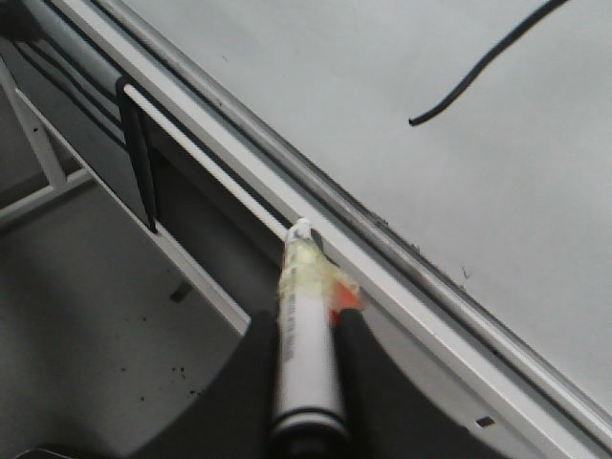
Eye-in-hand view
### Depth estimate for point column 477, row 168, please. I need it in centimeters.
21cm

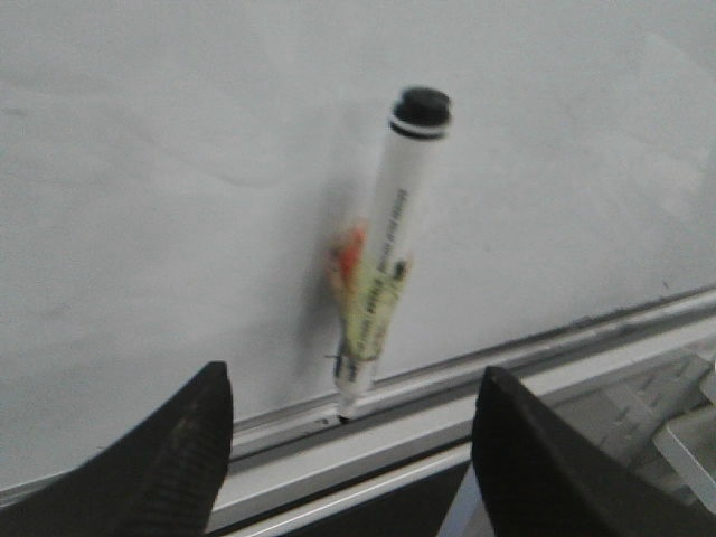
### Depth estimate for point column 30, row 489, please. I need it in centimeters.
19cm

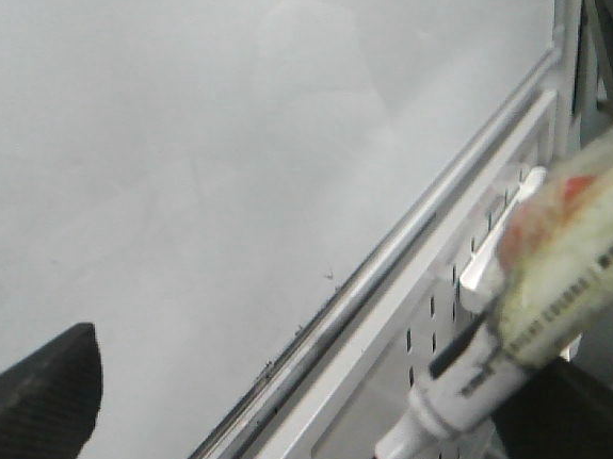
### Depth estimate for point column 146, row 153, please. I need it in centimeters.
17cm

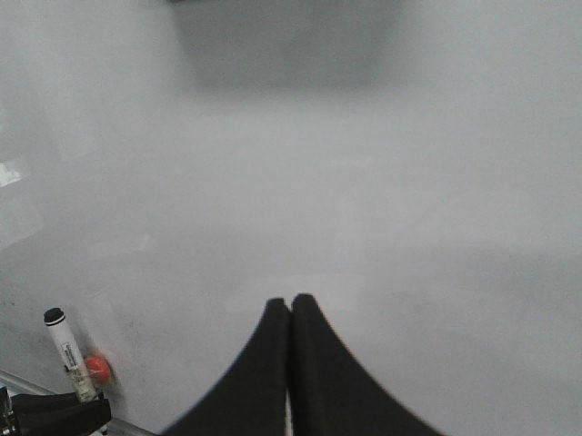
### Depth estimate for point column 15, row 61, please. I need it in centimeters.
30cm

